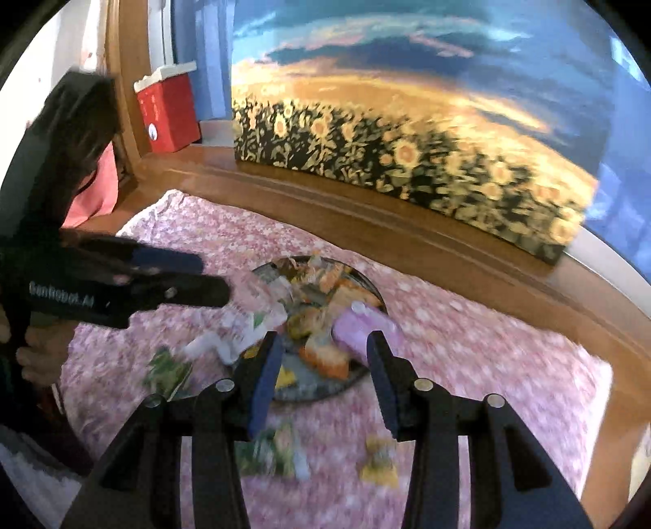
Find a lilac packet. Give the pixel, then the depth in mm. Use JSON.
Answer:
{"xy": [360, 330], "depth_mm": 203}

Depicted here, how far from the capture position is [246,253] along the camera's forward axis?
0.314m

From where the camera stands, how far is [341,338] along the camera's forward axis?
0.199 metres

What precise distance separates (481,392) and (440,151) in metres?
0.246

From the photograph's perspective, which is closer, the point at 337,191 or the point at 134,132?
the point at 337,191

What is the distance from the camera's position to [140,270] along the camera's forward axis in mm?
93

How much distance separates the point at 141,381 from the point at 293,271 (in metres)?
0.212

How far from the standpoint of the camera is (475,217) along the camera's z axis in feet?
0.772

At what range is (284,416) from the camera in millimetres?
185

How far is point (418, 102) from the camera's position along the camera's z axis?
0.198 meters

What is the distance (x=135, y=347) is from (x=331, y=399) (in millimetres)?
225

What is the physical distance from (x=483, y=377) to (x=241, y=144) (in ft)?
1.474

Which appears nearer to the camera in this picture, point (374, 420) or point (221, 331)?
point (374, 420)

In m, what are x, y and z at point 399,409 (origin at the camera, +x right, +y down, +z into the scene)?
(0.023, 0.045, 0.070)

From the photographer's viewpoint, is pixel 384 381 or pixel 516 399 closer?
pixel 384 381

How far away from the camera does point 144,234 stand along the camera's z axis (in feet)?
1.141

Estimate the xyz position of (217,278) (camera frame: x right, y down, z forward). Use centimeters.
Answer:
(-5.9, 0.3, 12.6)

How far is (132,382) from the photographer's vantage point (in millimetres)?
186
